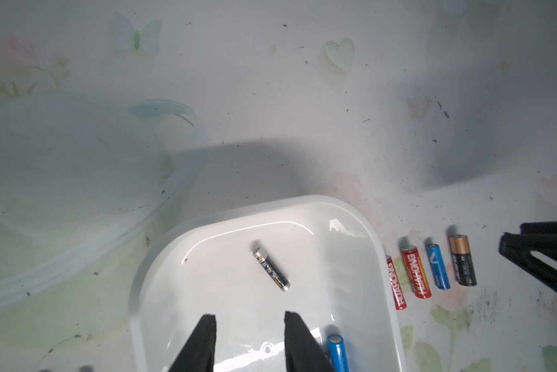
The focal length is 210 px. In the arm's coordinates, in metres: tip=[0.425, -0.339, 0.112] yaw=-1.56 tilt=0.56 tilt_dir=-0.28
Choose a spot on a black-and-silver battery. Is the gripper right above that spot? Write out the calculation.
Black-and-silver battery: at (263, 258)
Spot straight below the gripper: (232, 262)
Offset right in the picture ≈ 0.028 m
Offset up in the picture ≈ 0.002 m
Picture right, in the arm's axes = (cos(yaw), sin(yaw)) = (cos(-1.56), sin(-1.56)) = (0.011, -1.000)
Picture up, in the arm's axes = (-sin(yaw), cos(yaw)) = (1.000, 0.011)
Move = offset right × picture right + offset up × picture up = 0.028 × (0.011, -1.000) + 0.002 × (1.000, 0.011) = (0.002, -0.028) m
Target = tip + move = (0.425, -0.339) + (0.002, -0.028) = (0.427, -0.367) m
Distance to move = √(0.002² + (-0.028)²) = 0.028 m
Lined up (within 0.02 m)? 0.028 ≥ 0.02, so no
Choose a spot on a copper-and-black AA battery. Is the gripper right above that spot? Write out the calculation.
Copper-and-black AA battery: at (457, 240)
Spot straight below the gripper: (232, 262)
Offset right in the picture ≈ 0.230 m
Offset up in the picture ≈ 0.013 m
Picture right, in the arm's axes = (cos(yaw), sin(yaw)) = (cos(-1.56), sin(-1.56)) = (0.011, -1.000)
Picture up, in the arm's axes = (-sin(yaw), cos(yaw)) = (1.000, 0.011)
Move = offset right × picture right + offset up × picture up = 0.230 × (0.011, -1.000) + 0.013 × (1.000, 0.011) = (0.016, -0.230) m
Target = tip + move = (0.425, -0.339) + (0.016, -0.230) = (0.441, -0.569) m
Distance to move = √(0.016² + (-0.230)²) = 0.231 m
Lined up (within 0.02 m)? 0.231 ≥ 0.02, so no
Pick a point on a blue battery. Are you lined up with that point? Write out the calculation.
Blue battery: at (439, 270)
Spot straight below the gripper: (232, 262)
Offset right in the picture ≈ 0.210 m
Offset up in the picture ≈ -0.015 m
Picture right, in the arm's axes = (cos(yaw), sin(yaw)) = (cos(-1.56), sin(-1.56)) = (0.011, -1.000)
Picture up, in the arm's axes = (-sin(yaw), cos(yaw)) = (1.000, 0.011)
Move = offset right × picture right + offset up × picture up = 0.210 × (0.011, -1.000) + (-0.015) × (1.000, 0.011) = (-0.013, -0.210) m
Target = tip + move = (0.425, -0.339) + (-0.013, -0.210) = (0.412, -0.549) m
Distance to move = √((-0.013)² + (-0.210)²) = 0.210 m
Lined up (within 0.02 m)? 0.210 ≥ 0.02, so no
